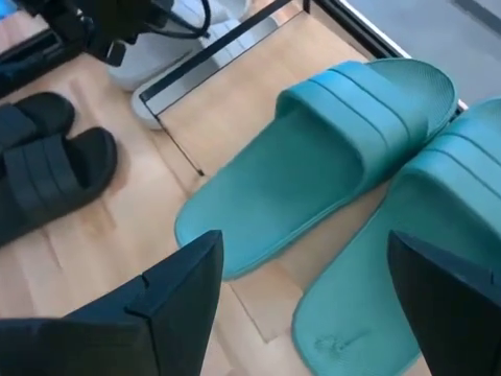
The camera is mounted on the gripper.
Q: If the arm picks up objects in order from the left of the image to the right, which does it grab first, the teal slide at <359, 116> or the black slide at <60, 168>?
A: the black slide
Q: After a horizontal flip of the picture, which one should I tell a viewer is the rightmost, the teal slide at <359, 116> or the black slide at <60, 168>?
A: the black slide
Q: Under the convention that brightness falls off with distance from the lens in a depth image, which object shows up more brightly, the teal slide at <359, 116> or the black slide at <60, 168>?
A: the teal slide
